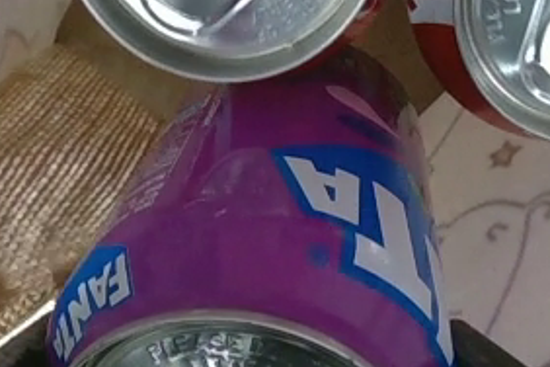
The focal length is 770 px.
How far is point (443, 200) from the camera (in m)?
0.223
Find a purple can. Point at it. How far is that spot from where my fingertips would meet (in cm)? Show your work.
Where the fingertips would meet: at (263, 321), depth ~ 14.9 cm
Purple can: at (244, 309), depth ~ 9.6 cm
Forward = object depth - fingertip depth = 9.6 - 14.9 = -5.3 cm
Right of the fingertips ~ -0.1 cm
Down from the fingertips ~ -0.9 cm
Total distance = sqrt(forward**2 + right**2 + down**2) = sqrt((-5.3)**2 + (-0.1)**2 + (-0.9)**2) = 5.4 cm
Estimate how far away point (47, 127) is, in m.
0.193
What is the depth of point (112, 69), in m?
0.238
